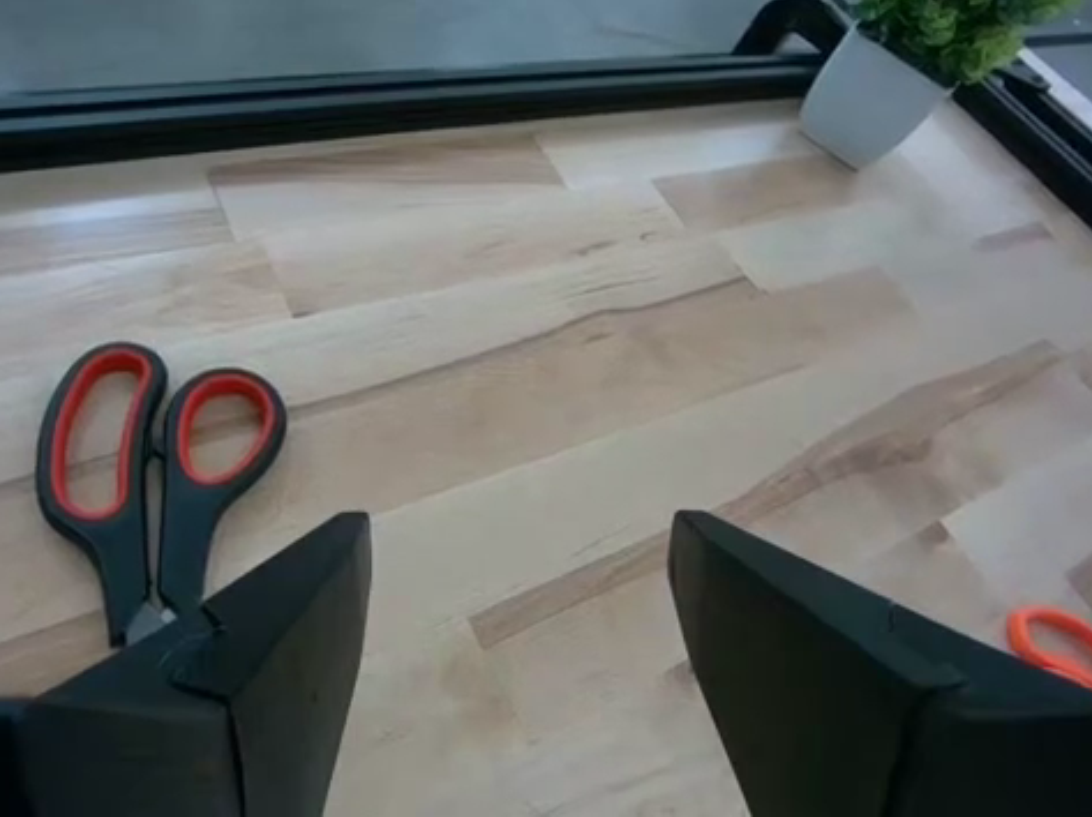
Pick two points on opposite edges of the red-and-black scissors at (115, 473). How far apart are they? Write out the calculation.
Physical size: about 6.3 cm
Endpoints: (40, 434), (216, 526)
Size in the image = sqrt((216 - 40)^2 + (526 - 434)^2) = 199 px
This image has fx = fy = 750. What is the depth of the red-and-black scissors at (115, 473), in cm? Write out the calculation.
Distance = focal length * physical size / size in the image = 750 * 6.3 / 199 = 23.7 cm
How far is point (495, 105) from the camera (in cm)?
39.1
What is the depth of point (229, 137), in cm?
33.0
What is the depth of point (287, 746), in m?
0.069
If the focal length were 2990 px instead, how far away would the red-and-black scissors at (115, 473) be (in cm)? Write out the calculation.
Distance = focal length * physical size / size in the image = 2990 * 6.3 / 199 = 94.7 cm
